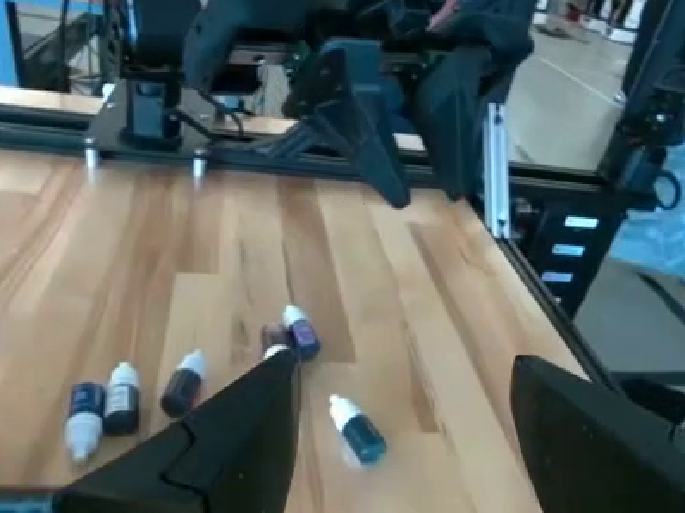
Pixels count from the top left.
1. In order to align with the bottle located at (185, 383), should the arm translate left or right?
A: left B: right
A
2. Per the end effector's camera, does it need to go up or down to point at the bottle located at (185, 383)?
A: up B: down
B
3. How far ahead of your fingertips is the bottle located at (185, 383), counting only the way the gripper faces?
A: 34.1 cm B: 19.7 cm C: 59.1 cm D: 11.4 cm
B
